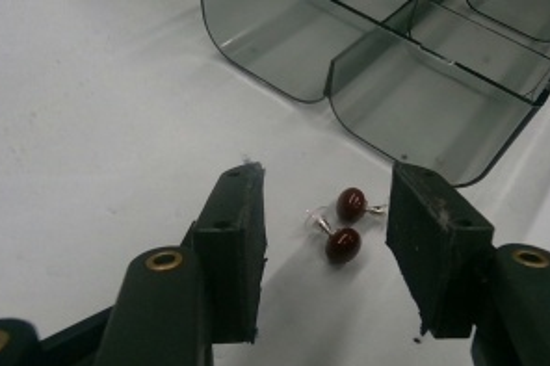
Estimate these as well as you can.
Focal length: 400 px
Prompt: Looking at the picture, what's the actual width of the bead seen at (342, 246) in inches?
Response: 0.4 in

